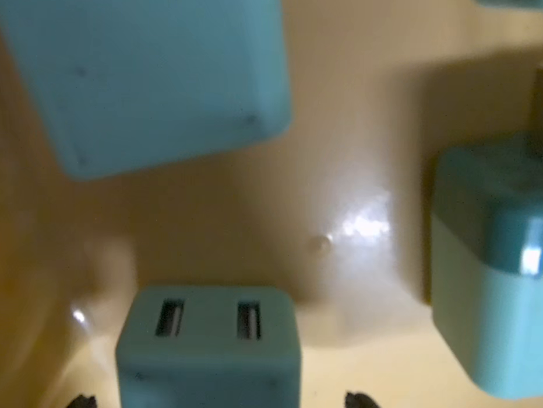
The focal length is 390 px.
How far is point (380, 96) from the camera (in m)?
0.082
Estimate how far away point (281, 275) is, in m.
0.100
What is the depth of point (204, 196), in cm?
9.3
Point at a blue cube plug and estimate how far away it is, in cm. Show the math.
Location: (210, 347)
Edge pixels: (120, 398), (298, 401)
Apparent span = √((298 − 120)² + (401 − 398)²) = 178 px
Real span ≈ 3.8 cm
Depth = focal length × real span / apparent span = 390 × 3.8 / 178 = 8.3 cm
